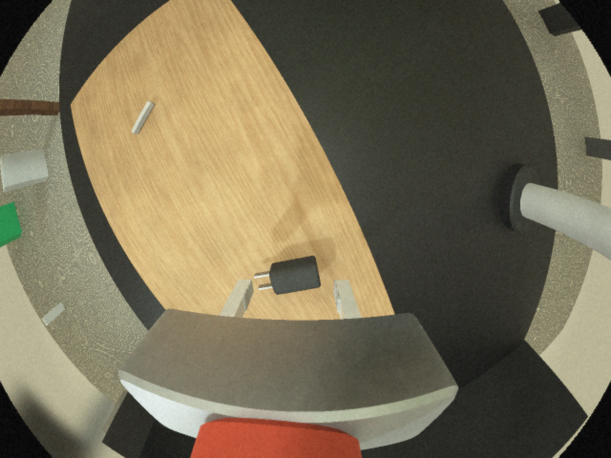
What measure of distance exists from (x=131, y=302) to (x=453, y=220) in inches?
16.15

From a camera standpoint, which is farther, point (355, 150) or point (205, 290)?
point (205, 290)

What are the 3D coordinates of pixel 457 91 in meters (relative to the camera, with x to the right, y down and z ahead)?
(0.155, -0.140, 0.144)

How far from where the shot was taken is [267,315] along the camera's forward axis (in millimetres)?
212

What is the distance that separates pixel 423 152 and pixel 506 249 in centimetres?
20.3

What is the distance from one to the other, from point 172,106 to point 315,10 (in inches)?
6.31

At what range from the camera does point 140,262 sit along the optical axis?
0.624 ft

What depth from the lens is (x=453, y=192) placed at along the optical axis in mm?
177

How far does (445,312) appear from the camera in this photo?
225mm

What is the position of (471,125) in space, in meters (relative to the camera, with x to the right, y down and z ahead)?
(0.173, -0.108, 0.155)

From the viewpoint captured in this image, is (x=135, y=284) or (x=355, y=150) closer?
(x=355, y=150)

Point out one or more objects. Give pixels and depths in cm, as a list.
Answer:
- plug (292, 276): 16.9 cm

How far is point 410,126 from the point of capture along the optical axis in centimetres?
15.8

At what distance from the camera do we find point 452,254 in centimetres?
19.8

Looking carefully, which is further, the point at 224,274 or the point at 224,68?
the point at 224,274

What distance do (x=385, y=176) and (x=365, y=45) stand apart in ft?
0.411

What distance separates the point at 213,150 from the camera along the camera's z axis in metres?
0.160

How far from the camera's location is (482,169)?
0.554ft
